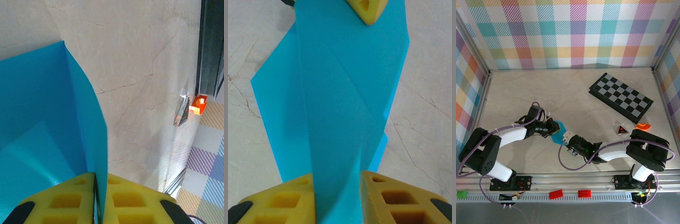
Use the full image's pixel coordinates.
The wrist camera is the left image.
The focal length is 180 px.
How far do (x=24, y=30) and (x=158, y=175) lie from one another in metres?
0.39

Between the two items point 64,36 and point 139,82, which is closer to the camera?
point 64,36

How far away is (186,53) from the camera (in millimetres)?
325

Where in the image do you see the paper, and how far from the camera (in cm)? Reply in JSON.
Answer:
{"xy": [18, 135], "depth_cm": 10.2}

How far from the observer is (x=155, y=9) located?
0.639 ft

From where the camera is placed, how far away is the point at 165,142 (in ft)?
1.24

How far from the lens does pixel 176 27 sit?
0.839 ft

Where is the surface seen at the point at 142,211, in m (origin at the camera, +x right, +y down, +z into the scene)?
(0.010, 0.032, 0.060)

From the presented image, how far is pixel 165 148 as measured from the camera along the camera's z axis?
38.9 centimetres

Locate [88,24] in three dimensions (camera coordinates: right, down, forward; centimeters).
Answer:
(-1.6, -6.1, 12.6)

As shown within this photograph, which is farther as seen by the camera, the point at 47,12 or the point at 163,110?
the point at 163,110

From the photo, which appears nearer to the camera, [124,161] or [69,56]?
[69,56]

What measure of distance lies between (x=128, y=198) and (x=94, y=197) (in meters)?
0.01

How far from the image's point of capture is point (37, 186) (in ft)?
0.41

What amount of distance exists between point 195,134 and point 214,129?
0.212 feet

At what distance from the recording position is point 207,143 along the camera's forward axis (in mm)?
691

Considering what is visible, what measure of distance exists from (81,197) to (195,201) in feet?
2.60

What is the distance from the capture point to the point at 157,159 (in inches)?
14.34
